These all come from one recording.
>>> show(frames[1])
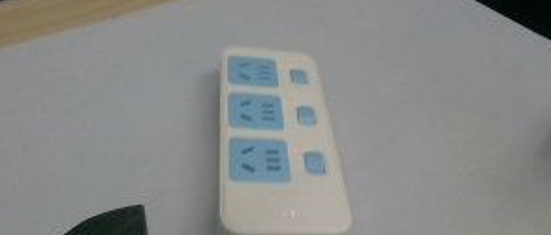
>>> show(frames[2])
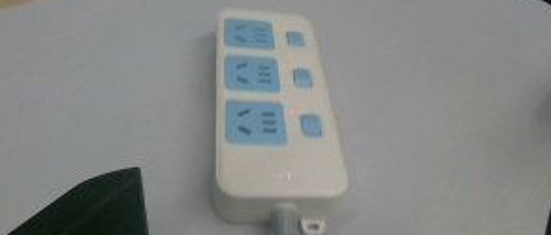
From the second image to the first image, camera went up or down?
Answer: Up
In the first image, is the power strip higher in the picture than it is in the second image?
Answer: No
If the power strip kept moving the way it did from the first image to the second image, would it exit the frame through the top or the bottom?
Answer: The top
